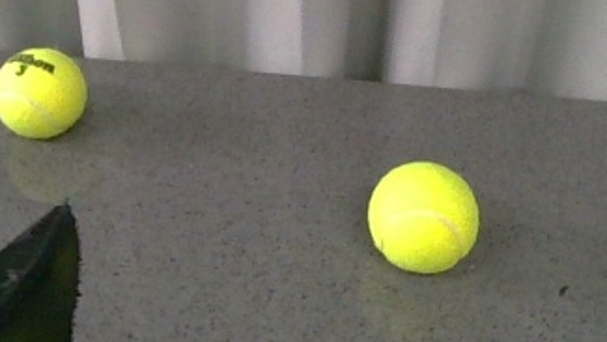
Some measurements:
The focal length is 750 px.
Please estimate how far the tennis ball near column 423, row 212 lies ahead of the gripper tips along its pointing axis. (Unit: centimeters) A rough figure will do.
Something like 26 cm.
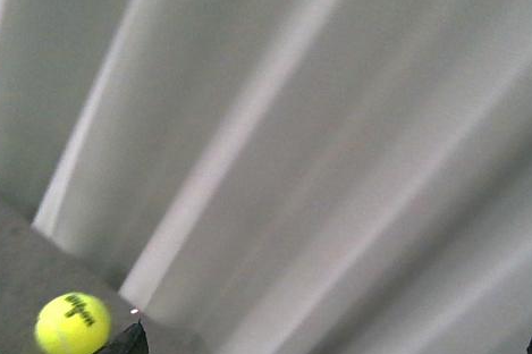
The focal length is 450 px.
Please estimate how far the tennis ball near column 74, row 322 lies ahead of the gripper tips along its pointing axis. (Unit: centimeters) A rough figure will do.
Something like 27 cm.
